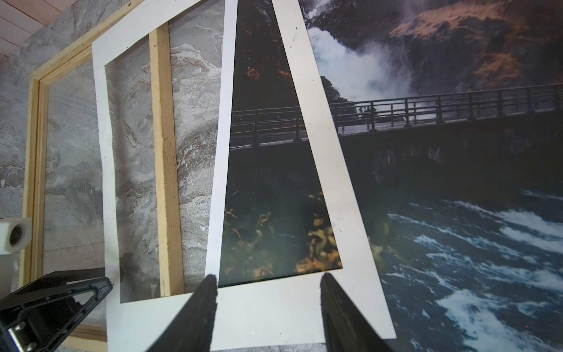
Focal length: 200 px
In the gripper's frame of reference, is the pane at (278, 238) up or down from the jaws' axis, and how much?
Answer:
0.050 m down.
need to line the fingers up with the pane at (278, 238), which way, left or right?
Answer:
Right.
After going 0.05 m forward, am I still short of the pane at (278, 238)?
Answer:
Yes.
